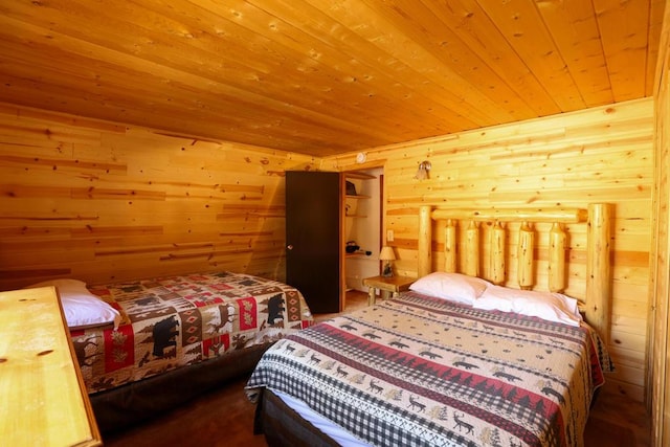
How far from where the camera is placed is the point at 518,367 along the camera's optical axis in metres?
1.53

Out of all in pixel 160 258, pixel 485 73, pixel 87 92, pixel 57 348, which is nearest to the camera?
pixel 57 348

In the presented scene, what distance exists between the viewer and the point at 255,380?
178 cm

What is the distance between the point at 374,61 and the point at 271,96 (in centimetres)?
83

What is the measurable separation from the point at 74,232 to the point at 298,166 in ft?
8.15

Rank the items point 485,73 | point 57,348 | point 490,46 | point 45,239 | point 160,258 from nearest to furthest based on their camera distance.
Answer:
1. point 57,348
2. point 490,46
3. point 485,73
4. point 45,239
5. point 160,258

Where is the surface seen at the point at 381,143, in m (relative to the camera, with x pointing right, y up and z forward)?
(0.54, 0.92, 3.62)

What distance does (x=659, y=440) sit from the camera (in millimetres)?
1270

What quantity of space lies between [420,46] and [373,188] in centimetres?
363

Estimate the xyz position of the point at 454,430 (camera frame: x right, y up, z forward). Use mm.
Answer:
(416, -719, 1091)

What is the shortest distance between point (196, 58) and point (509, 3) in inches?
58.5

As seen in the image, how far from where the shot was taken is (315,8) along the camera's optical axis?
4.18ft

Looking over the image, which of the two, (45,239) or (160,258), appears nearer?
(45,239)

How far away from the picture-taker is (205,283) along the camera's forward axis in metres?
3.07

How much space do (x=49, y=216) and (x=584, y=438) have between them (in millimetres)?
4161

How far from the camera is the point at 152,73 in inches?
72.9

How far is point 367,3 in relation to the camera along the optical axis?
1.24m

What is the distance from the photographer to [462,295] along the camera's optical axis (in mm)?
2602

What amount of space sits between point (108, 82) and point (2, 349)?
5.91 ft

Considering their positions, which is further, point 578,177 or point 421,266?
point 421,266

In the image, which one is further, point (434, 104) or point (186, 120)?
point (186, 120)

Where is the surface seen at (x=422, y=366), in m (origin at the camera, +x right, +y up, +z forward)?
(0.43, -0.70, 1.54)

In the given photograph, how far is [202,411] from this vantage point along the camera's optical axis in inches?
86.2
